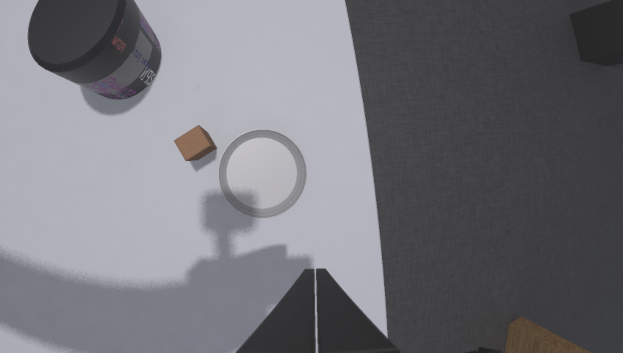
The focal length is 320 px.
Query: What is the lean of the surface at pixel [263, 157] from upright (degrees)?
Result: 90
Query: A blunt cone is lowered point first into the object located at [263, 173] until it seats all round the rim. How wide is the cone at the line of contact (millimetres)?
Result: 74
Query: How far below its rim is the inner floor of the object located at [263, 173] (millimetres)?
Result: 11
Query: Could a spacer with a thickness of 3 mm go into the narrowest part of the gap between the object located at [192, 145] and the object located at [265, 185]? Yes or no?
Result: Yes.
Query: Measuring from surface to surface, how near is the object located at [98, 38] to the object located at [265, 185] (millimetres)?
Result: 91
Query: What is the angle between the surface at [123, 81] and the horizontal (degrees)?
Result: 90
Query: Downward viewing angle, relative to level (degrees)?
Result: 76
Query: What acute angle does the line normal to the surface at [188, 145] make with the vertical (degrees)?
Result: 0
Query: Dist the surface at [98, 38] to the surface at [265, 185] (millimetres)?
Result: 179
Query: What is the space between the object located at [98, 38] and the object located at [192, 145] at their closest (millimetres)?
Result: 65
